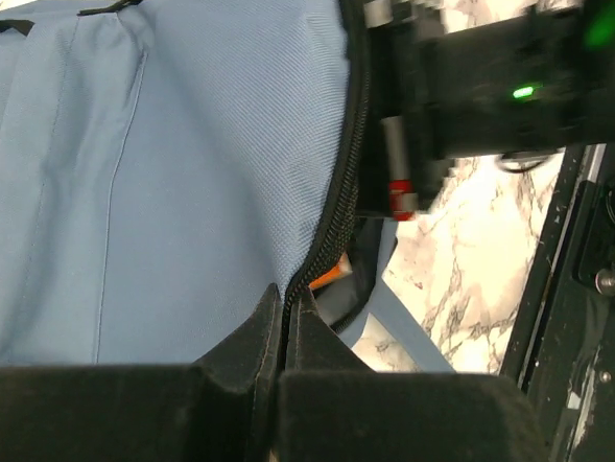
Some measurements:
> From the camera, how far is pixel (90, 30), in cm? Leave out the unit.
31
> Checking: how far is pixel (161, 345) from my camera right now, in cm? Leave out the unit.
26
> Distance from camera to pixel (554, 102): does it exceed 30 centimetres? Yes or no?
No.
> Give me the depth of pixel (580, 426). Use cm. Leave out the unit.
40
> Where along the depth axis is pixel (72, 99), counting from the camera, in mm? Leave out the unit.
298
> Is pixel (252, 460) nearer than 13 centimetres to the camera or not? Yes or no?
Yes.
